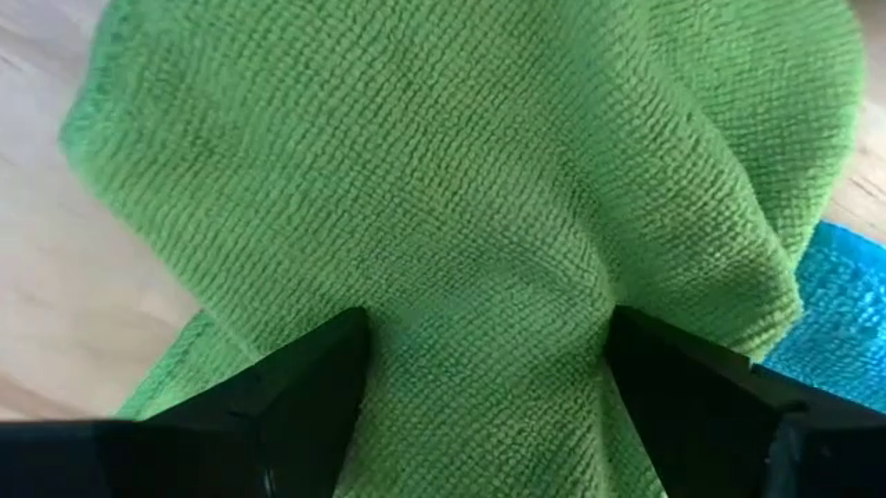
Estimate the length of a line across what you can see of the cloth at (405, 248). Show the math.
Physical span ≈ 14.7 cm
Endpoints: (152, 248), (803, 248)
Span in the image = 803 − 152 = 651 px
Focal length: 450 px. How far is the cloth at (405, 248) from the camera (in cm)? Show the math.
Depth = focal length × physical span ÷ span in the image = 450 × 14.7 ÷ 651 = 10.2 cm
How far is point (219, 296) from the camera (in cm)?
10.3
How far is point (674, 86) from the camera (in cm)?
9.3
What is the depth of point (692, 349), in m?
0.08
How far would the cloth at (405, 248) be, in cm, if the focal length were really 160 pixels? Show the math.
Depth = focal length × physical span ÷ span in the image = 160 × 14.7 ÷ 651 = 3.6 cm
